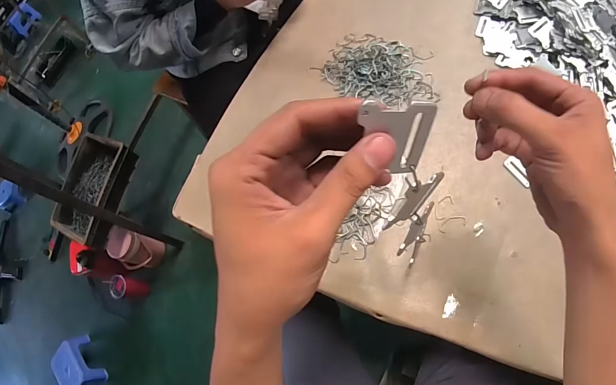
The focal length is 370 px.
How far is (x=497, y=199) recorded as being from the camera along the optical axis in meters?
0.455

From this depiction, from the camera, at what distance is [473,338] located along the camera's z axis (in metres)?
0.405

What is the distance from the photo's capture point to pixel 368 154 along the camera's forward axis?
18.9cm

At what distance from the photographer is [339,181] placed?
18.6 centimetres

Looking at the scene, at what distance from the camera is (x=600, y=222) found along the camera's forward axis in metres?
0.171

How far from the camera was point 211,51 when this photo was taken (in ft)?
2.193

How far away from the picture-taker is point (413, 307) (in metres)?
0.438

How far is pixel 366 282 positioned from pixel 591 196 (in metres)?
0.327

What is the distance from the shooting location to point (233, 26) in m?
0.654

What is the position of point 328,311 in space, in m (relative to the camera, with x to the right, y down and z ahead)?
(0.036, 0.230, 0.700)

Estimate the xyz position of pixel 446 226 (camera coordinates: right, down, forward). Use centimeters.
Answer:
(18.0, 4.4, 46.0)

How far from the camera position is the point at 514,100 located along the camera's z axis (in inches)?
7.37

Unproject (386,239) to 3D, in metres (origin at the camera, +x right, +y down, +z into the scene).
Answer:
(0.101, 0.061, 0.471)
